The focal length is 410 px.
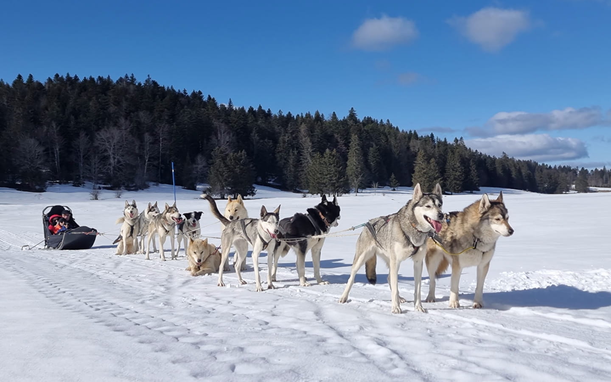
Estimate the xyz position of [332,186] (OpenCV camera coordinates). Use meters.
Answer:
(3.49, -0.63, 52.59)

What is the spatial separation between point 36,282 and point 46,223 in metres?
8.44

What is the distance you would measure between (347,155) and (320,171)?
25192mm

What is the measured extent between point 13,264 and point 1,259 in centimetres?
135

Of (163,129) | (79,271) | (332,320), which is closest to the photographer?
(332,320)

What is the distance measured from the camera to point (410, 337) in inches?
141

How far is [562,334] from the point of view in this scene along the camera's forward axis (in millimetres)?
3736

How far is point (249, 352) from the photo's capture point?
3139mm

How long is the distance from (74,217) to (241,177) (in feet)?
82.4

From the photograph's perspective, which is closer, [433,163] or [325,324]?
[325,324]

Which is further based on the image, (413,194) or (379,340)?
(413,194)

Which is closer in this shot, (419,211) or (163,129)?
(419,211)

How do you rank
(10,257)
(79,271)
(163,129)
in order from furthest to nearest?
1. (163,129)
2. (10,257)
3. (79,271)

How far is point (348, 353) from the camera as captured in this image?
3.14m

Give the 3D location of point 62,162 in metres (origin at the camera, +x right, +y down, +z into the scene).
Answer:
(-33.63, -3.97, 56.28)

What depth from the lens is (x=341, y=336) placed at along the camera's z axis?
11.8 ft

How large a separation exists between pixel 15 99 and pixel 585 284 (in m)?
77.9

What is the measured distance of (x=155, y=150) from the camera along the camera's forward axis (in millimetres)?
61406

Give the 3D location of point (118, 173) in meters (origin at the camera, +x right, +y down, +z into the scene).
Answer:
(-23.65, -2.22, 51.31)

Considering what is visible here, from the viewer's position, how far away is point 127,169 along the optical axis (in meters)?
51.9

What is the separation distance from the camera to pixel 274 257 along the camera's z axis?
284 inches

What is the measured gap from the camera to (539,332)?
12.5 ft

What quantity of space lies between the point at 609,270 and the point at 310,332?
5961 mm
